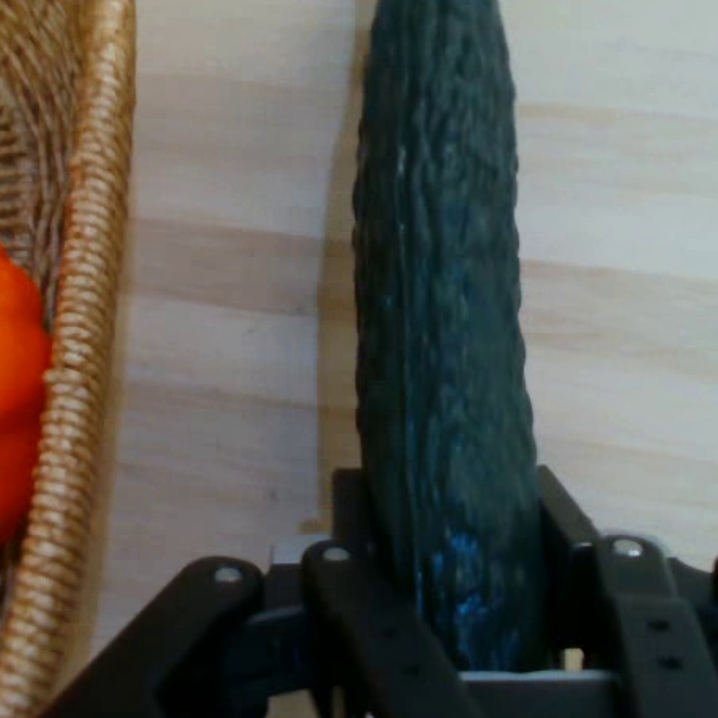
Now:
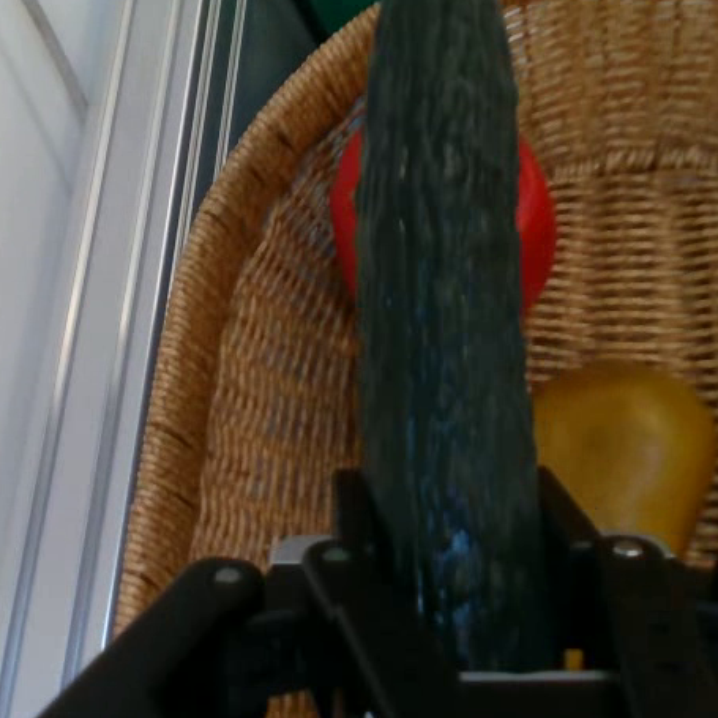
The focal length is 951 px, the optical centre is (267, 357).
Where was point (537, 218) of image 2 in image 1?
out of view
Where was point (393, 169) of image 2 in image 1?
moved
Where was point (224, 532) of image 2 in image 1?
out of view
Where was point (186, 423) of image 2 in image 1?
out of view
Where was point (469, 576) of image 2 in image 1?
moved
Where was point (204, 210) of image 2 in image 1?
out of view
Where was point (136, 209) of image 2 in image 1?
out of view
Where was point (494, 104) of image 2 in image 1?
out of view
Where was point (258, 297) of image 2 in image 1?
out of view
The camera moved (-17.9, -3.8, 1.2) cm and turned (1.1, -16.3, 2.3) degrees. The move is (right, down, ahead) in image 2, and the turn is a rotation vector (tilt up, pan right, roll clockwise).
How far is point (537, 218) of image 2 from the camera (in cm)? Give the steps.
Same point in image 1: out of view, so can't triangulate
Estimated depth ≈ 27.1 cm
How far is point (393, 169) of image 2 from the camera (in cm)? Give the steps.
Same point in image 1: it moved, so can't triangulate
Estimated depth ≈ 16.2 cm
